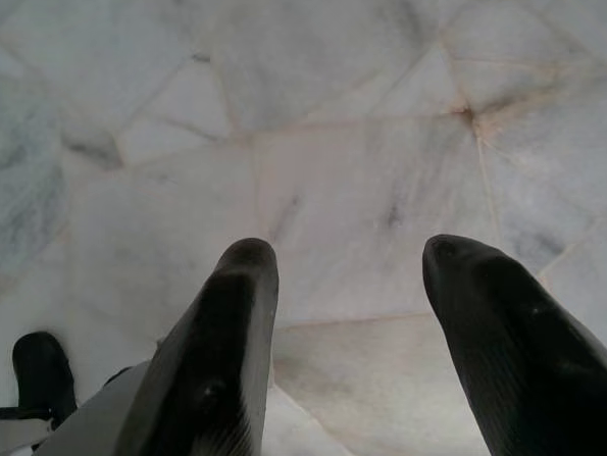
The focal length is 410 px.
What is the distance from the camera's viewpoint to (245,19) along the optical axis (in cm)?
70.8

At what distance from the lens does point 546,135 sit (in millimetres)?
663

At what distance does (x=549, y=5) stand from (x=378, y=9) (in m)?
0.29

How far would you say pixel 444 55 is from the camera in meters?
0.68

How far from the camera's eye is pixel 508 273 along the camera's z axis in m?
0.07

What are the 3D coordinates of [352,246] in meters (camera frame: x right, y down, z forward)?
(0.077, 0.029, 0.651)

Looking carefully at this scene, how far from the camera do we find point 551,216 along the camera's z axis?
647 mm

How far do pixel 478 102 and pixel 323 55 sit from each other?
27.2 cm

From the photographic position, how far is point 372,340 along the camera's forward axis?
63.3cm

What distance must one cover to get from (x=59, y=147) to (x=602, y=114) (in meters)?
0.91

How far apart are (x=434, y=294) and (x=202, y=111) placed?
66.0cm

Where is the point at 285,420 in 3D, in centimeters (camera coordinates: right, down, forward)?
(-2.9, 29.4, 62.4)

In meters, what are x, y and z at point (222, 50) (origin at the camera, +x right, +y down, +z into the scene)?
(-0.140, -0.307, 0.702)

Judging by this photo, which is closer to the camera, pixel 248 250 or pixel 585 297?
pixel 248 250

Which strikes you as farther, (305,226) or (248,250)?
(305,226)

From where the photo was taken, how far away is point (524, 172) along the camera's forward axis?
657mm

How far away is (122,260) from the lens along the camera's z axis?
0.66 m

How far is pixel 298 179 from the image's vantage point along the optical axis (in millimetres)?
667

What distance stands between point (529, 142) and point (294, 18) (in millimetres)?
450

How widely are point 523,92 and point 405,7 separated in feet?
0.81
